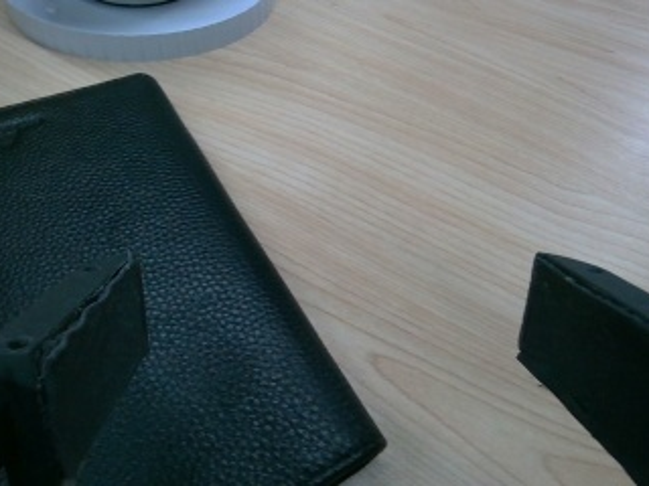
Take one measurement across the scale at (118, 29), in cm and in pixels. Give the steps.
Physical span ≈ 13.1 cm
Edge pixels: (21, 30), (254, 30)
Span in the image = 254 - 21 = 233 px
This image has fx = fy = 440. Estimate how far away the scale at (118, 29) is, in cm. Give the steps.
Distance from the camera = focal length · physical span / span in the image = 440 · 13.1 / 233 = 24.7 cm
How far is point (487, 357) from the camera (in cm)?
15.1
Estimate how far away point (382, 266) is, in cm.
17.1
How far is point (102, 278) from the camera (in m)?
0.079
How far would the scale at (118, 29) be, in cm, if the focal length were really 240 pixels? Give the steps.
Distance from the camera = focal length · physical span / span in the image = 240 · 13.1 / 233 = 13.5 cm
